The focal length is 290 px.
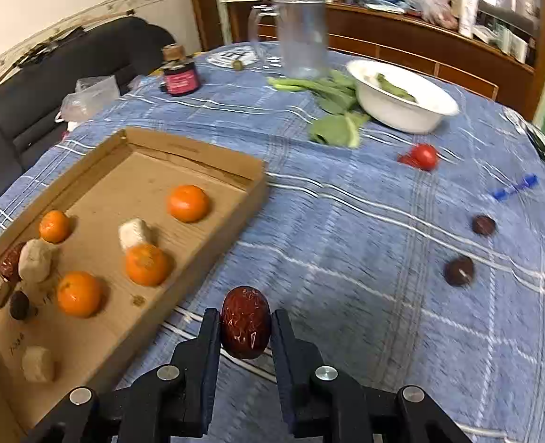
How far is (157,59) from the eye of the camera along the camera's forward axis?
112.5 centimetres

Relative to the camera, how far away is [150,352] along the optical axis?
0.169m

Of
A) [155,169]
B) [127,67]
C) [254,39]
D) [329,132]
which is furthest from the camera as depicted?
[127,67]

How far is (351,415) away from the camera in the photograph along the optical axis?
0.196 ft

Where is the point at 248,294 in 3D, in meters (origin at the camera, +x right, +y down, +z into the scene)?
(-0.010, 0.031, 0.121)

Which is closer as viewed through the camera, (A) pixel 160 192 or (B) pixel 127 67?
(A) pixel 160 192

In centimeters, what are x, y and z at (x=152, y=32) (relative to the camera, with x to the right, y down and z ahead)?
(-53.0, -90.3, 106.2)

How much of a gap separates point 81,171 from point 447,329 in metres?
0.385

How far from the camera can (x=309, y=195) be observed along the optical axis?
260 millimetres

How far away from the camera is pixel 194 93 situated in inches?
17.20

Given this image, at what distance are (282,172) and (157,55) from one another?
123.8cm

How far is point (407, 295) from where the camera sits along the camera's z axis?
0.632 ft

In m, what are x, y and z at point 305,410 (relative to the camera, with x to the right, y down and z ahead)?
(0.010, 0.051, 0.066)

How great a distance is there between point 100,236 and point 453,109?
42.4cm

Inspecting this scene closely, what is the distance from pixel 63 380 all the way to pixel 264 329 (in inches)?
6.64

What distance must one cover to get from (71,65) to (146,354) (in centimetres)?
123.1

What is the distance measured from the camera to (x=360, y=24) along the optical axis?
0.744 m

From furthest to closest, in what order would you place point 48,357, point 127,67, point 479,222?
point 127,67
point 479,222
point 48,357

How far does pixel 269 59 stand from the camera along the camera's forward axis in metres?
0.518

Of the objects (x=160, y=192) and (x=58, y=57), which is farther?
(x=58, y=57)

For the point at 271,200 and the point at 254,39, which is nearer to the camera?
the point at 271,200

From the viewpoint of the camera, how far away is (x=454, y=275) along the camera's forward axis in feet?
0.617

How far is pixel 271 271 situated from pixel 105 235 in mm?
160
